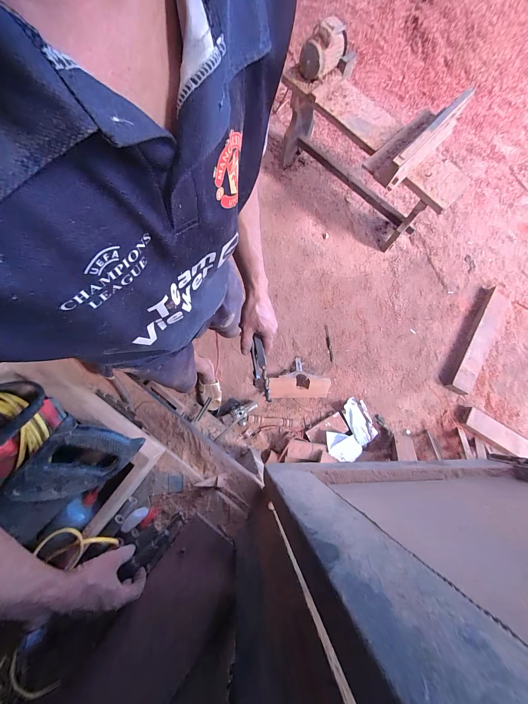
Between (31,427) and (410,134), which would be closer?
(31,427)

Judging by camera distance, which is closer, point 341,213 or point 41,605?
point 41,605

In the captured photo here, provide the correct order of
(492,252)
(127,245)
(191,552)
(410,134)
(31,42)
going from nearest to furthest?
(31,42) < (127,245) < (191,552) < (410,134) < (492,252)

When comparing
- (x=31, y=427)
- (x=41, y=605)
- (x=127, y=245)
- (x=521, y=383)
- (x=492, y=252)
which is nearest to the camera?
(x=127, y=245)

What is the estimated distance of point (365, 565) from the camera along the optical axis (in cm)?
19.1

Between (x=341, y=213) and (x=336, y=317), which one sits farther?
(x=341, y=213)

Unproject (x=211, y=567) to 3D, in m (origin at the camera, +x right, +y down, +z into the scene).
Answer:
(-0.096, 0.389, 0.462)

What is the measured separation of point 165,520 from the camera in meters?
0.490

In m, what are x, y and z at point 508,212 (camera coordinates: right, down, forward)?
(1.582, -0.901, 1.651)

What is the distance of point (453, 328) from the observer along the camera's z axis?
1404mm

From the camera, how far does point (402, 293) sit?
1.483 meters

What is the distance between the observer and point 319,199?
5.252 ft

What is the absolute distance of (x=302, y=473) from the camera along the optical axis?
1.560 feet

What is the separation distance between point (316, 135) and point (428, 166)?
866 millimetres

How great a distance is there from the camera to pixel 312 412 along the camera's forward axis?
1313mm

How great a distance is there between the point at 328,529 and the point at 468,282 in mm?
1771

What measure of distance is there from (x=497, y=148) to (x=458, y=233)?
2.637 ft

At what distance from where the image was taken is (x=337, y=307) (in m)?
1.451

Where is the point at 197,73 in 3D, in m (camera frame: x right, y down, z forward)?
(-0.039, -0.163, 0.150)

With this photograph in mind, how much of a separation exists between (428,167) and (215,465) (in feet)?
4.892

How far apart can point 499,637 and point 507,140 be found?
2853mm

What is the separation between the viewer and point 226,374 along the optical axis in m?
1.298

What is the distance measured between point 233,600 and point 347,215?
180.4cm
